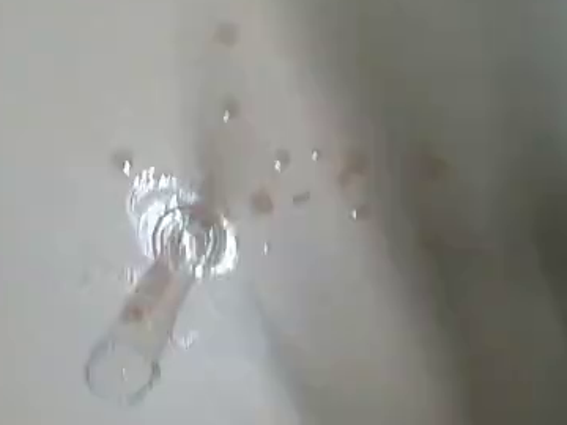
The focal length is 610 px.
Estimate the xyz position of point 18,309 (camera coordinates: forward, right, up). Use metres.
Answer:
(0.507, -0.227, -0.083)

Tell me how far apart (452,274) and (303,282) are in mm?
124

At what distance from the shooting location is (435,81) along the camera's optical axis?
477 millimetres

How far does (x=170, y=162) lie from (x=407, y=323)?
0.24 meters

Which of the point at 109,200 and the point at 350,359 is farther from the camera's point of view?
the point at 350,359

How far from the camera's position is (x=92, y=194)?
19.21 inches

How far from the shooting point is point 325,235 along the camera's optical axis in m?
0.50

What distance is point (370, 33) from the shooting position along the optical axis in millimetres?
469

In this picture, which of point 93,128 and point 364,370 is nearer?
point 93,128

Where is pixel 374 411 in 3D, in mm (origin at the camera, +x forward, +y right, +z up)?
(533, 80, -177)

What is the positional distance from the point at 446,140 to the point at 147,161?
0.769 ft

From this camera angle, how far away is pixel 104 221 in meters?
0.49

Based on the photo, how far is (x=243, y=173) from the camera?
0.49m

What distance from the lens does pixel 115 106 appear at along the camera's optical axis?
18.69 inches

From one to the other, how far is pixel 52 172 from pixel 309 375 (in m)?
0.27

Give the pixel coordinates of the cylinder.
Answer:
(148, 325)

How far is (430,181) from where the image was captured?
1.616 feet
